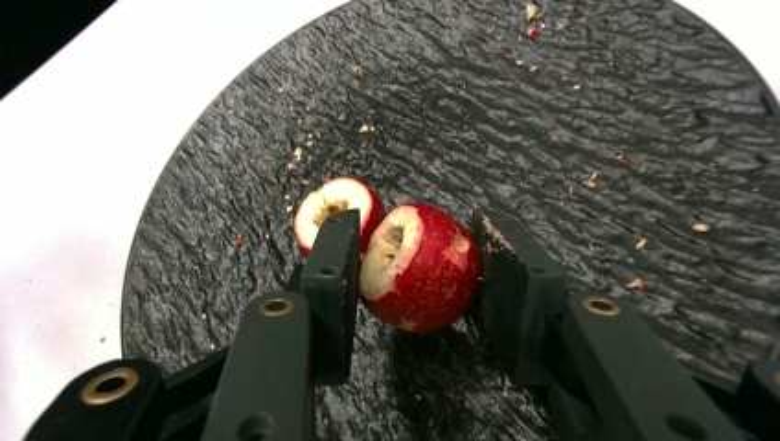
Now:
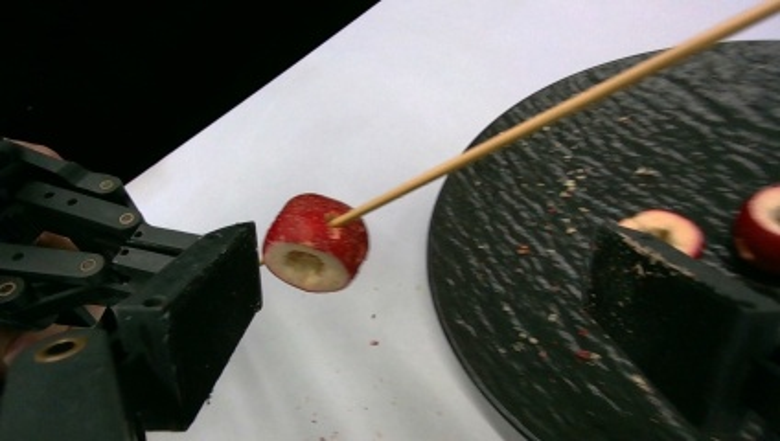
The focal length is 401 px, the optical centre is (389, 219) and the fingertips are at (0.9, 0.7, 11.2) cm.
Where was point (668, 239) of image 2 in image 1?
[347, 209]
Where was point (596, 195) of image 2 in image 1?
[322, 163]
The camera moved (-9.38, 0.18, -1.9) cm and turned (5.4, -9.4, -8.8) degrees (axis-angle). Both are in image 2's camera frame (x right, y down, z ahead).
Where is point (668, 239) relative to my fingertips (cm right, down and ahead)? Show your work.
Match in image 1: (347, 209)
Lens distortion: small
With the camera's turn undone = (347, 209) rotated by (-5.4, 9.4, 8.8) degrees = (412, 245)
Parallax in x = 412 − 668 = -256 px
Pixels from centre = 412 − 389 = 23 px
Depth = (focal length × move right − pixels from centre × move ahead) ÷ parallax = (401 × (-9.38) − 23 × (-1.9)) ÷ (-256) = (-3761.38 − (-43.7)) ÷ (-256) = -3717.68 ÷ (-256) = 14.5 cm
Right of the camera = (x − centre x) × depth ÷ focal length = (668 − 389) × 14.5 ÷ 401 = 10.1 cm
Down from the camera = (y − centre y) × depth ÷ focal length = (239 − 219) × 14.5 ÷ 401 = 0.7 cm
From the fingertips = (right, down, depth) − fingertips = (10.1, 0.7, 14.5) − (0.9, 0.7, 11.2) = (9.2, 0.0, 3.3) cm
Between the fingers? no
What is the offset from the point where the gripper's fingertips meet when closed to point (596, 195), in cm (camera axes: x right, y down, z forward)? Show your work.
Match in image 1: (322, 163)
Lens distortion: small
With the camera's turn undone = (322, 163) rotated by (-5.4, 9.4, 8.8) degrees = (395, 197)
Parallax in x = 395 − 596 = -201 px
Pixels from centre = 395 − 389 = 6 px
Depth = (focal length × move right − pixels from centre × move ahead) ÷ parallax = (401 × (-9.38) − 6 × (-1.9)) ÷ (-201) = (-3761.38 − (-11.4)) ÷ (-201) = -3749.98 ÷ (-201) = 18.7 cm
Right of the camera = (x − centre x) × depth ÷ focal length = (596 − 389) × 18.7 ÷ 401 = 9.7 cm
Down from the camera = (y − centre y) × depth ÷ focal length = (195 − 219) × 18.7 ÷ 401 = -1.1 cm
From the fingertips = (right, down, depth) − fingertips = (9.7, -1.1, 18.7) − (0.9, 0.7, 11.2) = (8.8, -1.8, 7.5) cm
Between the fingers? no
